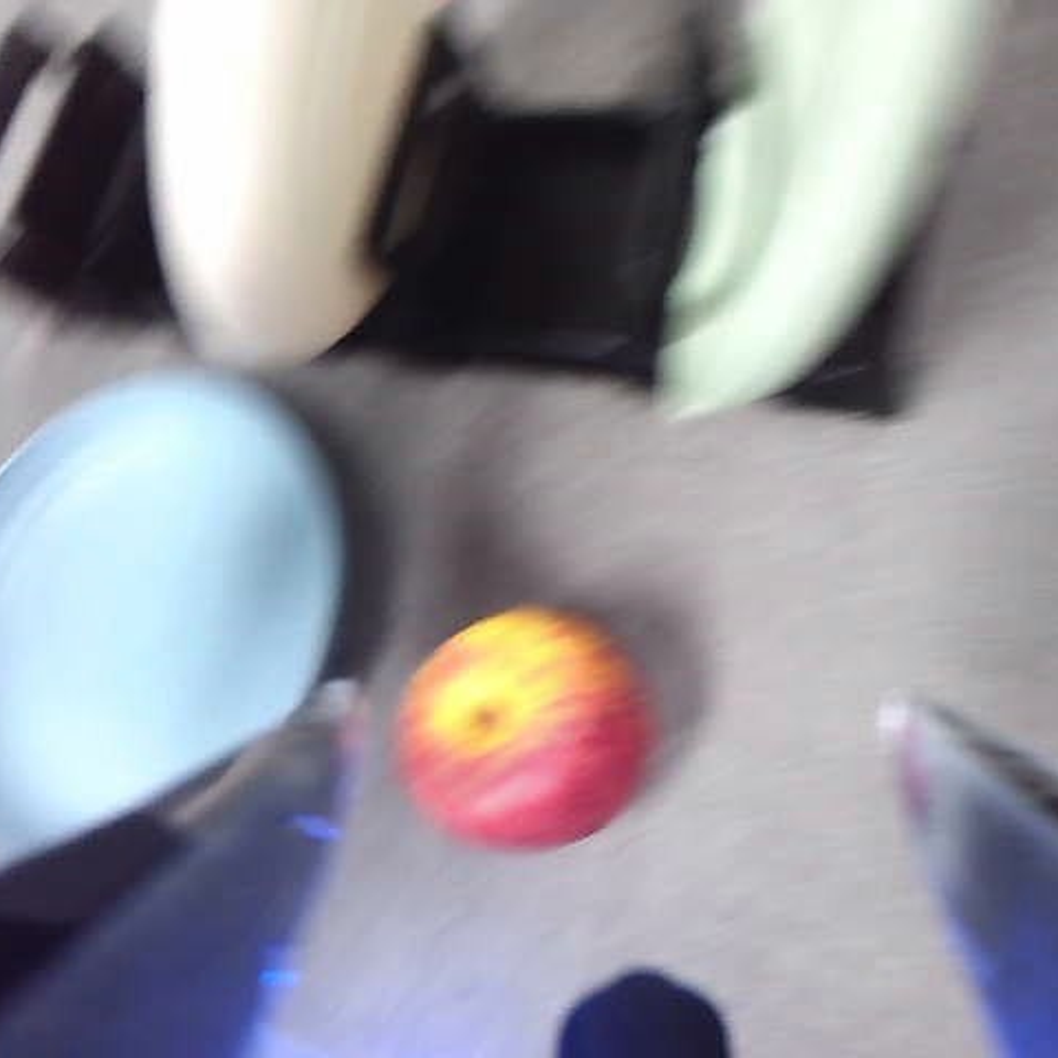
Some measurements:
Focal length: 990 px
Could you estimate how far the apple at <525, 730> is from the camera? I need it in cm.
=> 27.6 centimeters
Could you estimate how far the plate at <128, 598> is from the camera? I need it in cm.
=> 41.3 centimeters
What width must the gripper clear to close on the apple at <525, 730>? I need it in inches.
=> 2.9 inches
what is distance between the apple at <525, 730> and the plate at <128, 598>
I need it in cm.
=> 22.7 centimeters
